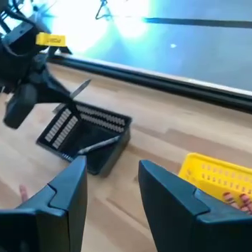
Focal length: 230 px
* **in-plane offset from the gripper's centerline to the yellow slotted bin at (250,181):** Right 171 mm / down 99 mm
